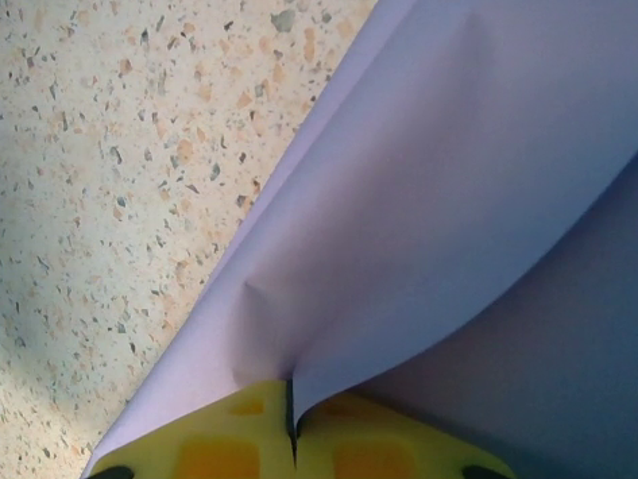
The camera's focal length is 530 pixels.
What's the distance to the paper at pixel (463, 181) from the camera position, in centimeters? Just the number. 7.1
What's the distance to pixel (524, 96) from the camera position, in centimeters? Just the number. 6.5
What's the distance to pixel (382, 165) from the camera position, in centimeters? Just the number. 7.5
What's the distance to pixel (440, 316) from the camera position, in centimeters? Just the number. 7.7
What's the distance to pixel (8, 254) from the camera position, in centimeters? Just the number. 15.6
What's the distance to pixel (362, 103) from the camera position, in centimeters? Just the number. 7.5
